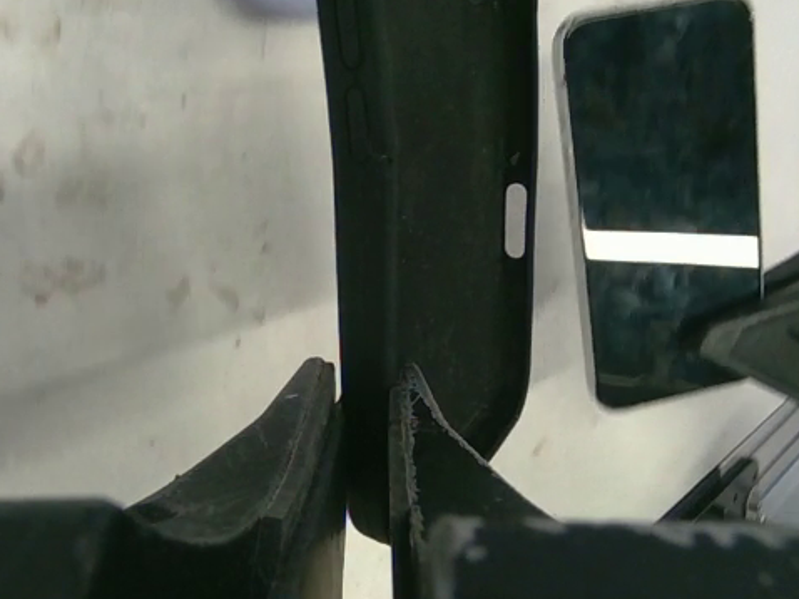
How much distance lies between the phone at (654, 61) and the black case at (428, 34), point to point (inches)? 5.4
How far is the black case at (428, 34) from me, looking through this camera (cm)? 13.7
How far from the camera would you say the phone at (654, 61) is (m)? 0.242
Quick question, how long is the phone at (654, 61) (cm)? 14.0
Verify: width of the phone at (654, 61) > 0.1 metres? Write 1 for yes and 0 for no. 0
